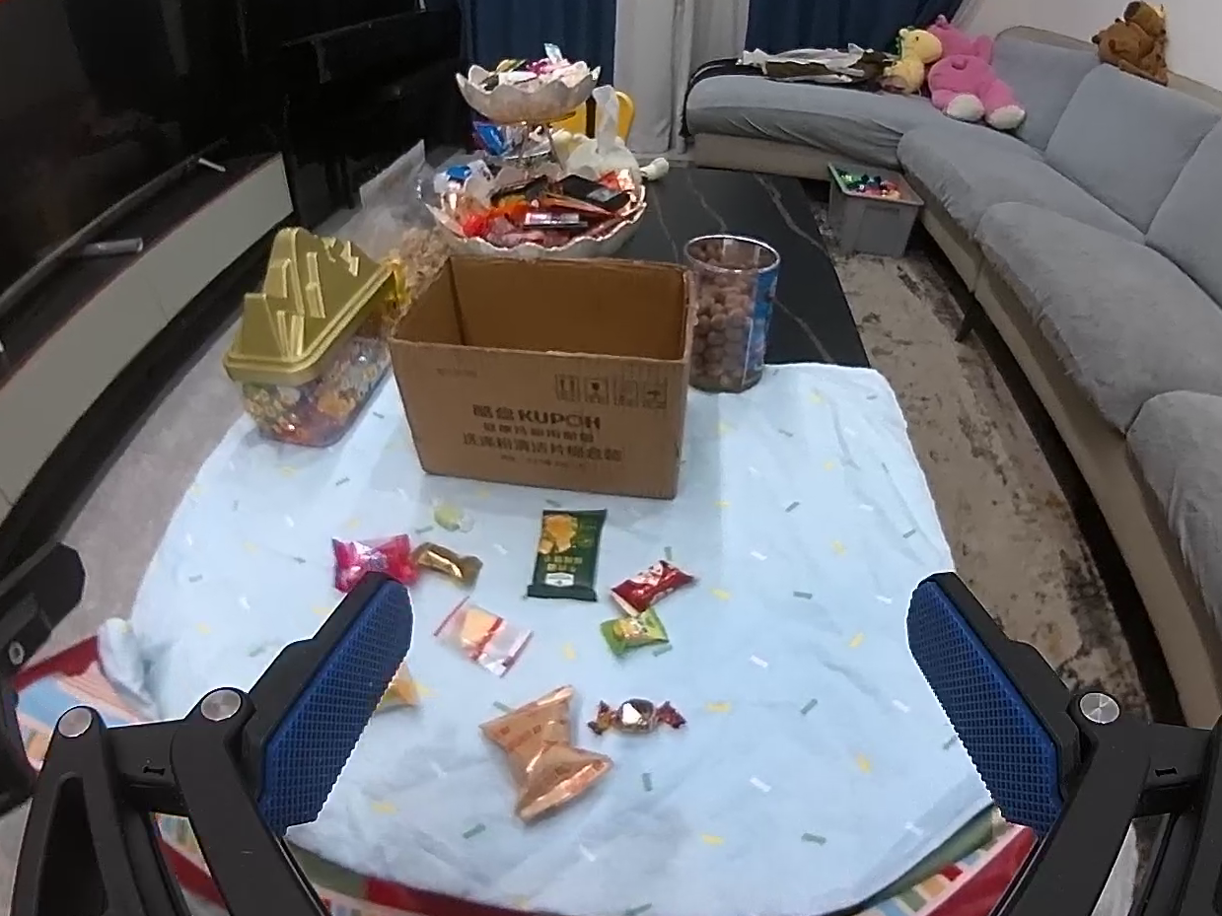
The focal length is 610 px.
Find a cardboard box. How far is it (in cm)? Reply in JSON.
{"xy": [533, 372], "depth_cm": 43.3}
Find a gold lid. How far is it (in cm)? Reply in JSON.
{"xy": [319, 283], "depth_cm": 52.3}
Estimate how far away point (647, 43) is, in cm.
234.5
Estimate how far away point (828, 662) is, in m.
0.394
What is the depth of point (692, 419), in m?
0.598
